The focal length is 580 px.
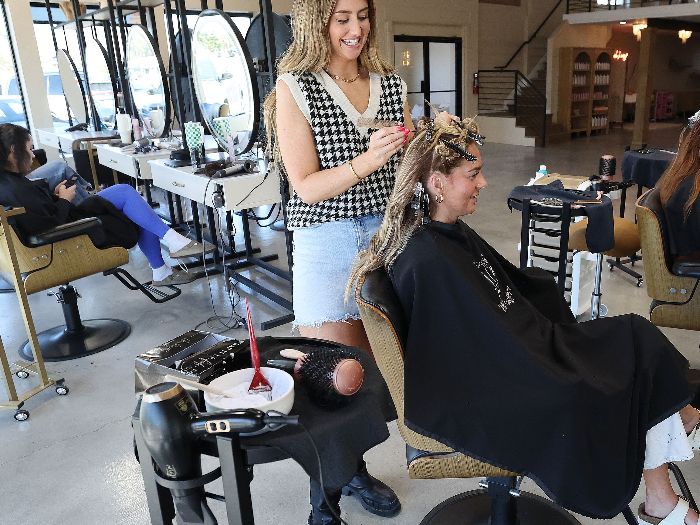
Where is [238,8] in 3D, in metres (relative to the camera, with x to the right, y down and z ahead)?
(-1.47, -3.37, 7.78)

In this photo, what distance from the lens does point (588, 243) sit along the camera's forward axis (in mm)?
2311

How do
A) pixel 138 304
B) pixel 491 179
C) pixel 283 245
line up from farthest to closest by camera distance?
pixel 491 179, pixel 283 245, pixel 138 304

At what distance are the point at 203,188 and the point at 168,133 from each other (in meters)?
1.77

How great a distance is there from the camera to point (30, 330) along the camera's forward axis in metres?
2.45

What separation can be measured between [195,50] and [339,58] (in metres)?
2.34

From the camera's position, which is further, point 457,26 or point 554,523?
point 457,26

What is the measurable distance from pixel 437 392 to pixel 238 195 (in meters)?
1.88

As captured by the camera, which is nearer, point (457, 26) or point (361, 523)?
point (361, 523)

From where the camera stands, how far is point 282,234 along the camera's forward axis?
16.5 feet

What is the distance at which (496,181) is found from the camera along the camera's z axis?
6.80m

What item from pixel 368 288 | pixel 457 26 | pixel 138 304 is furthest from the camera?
pixel 457 26

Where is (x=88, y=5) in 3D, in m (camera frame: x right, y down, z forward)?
(-2.90, -2.85, 6.51)

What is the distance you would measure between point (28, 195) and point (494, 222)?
136 inches

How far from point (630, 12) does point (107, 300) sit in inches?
401

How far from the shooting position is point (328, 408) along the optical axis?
1003 millimetres

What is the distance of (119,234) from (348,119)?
6.30ft

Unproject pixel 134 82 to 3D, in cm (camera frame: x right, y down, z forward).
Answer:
(-172, -144, 467)

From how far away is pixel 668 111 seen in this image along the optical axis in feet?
50.2

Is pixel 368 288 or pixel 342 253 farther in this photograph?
pixel 342 253

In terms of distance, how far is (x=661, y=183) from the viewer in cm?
197

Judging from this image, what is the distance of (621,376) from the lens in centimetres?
119

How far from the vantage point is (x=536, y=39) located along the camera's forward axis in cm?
1233
